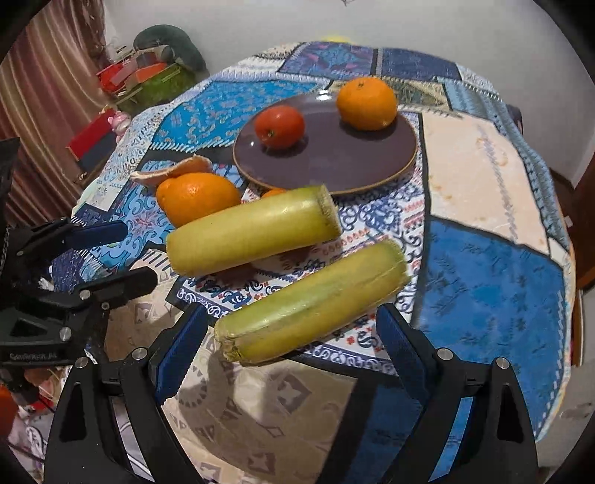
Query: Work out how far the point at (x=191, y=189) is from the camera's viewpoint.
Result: About 6.0 inches.
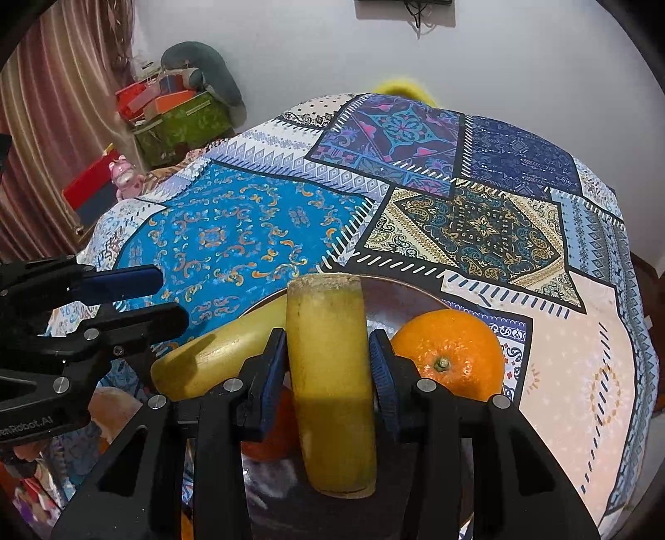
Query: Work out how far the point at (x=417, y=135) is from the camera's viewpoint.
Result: About 13.6 inches.
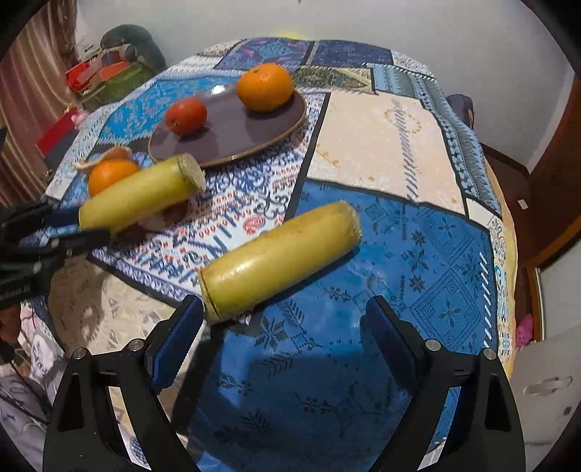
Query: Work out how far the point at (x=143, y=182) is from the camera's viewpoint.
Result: About 5.4 inches.
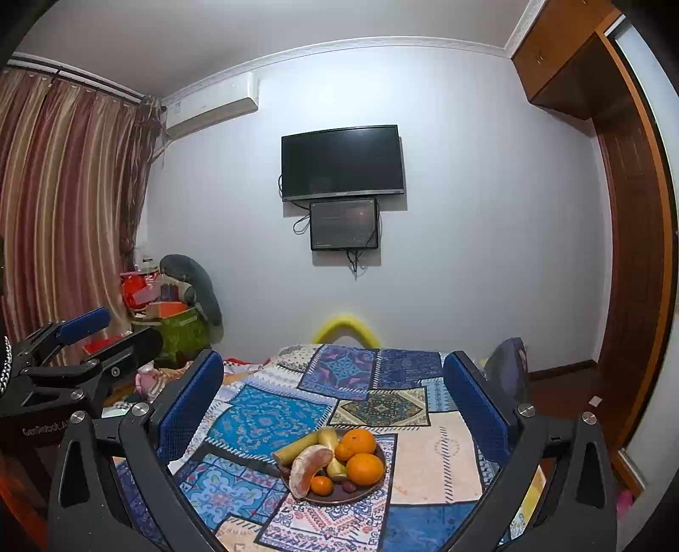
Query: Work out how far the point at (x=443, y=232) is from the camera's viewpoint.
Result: About 56.9 inches.
